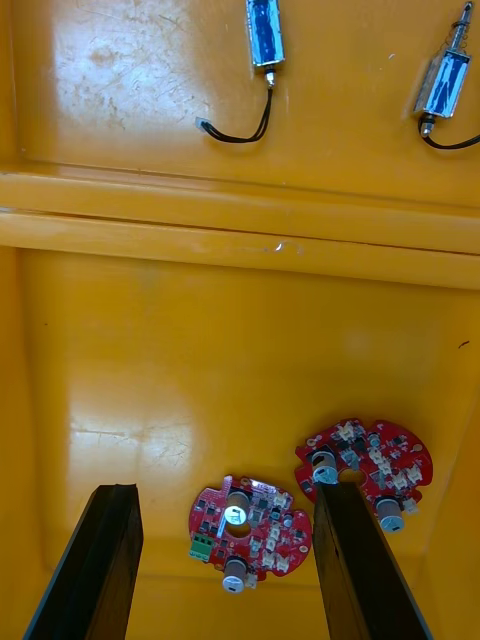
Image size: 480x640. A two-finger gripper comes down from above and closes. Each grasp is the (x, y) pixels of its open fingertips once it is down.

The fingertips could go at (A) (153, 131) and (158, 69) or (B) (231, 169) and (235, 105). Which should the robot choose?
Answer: B

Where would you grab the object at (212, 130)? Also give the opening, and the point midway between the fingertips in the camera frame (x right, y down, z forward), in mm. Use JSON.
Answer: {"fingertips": [[229, 165], [234, 106]], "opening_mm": 30, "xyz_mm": [1, -94, 212]}

